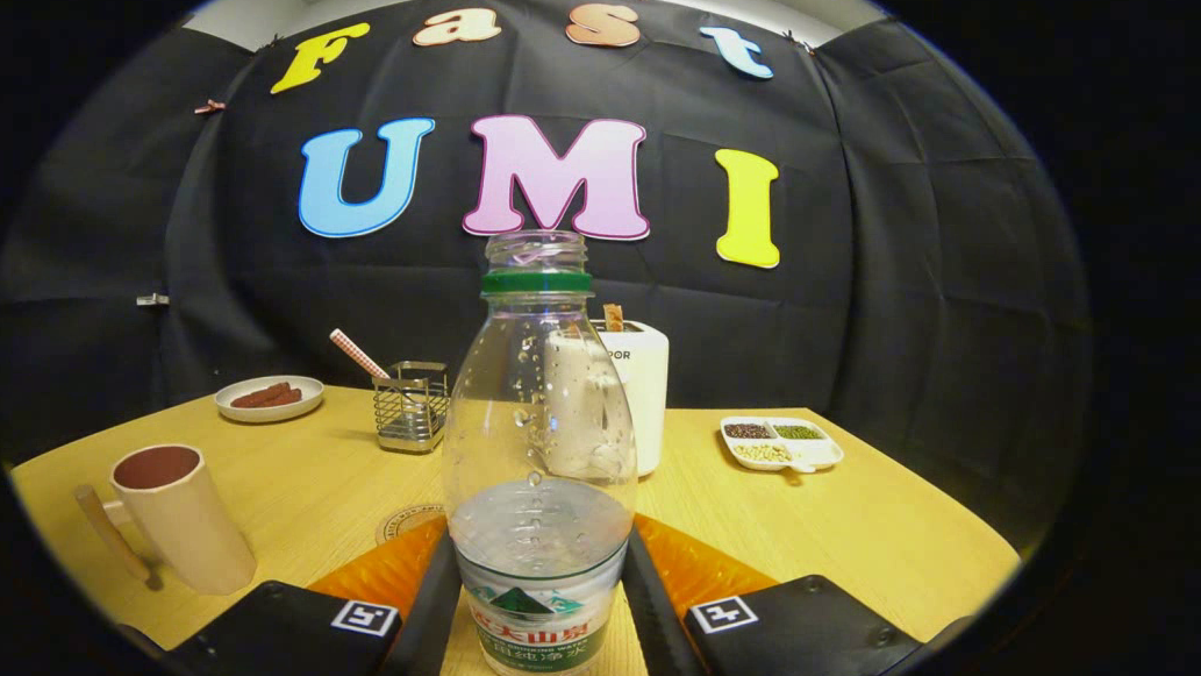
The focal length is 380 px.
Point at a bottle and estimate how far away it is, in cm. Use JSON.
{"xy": [541, 448], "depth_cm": 9.7}
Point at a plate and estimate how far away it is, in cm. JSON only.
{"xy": [815, 454], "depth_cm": 36.7}
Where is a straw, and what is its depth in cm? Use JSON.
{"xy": [340, 338], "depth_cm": 38.3}
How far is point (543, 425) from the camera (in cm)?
9.8
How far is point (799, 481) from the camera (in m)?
0.323
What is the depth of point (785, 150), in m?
0.591
